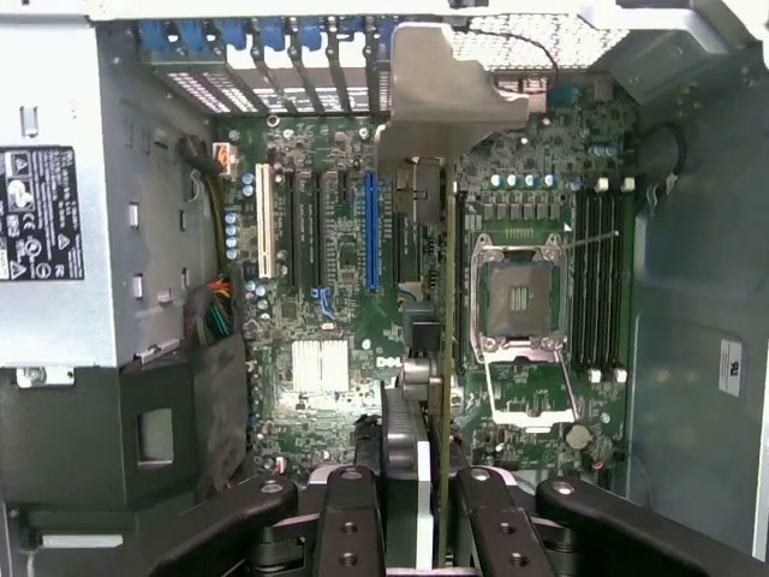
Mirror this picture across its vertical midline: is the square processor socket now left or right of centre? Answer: left
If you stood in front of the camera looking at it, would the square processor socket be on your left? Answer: yes
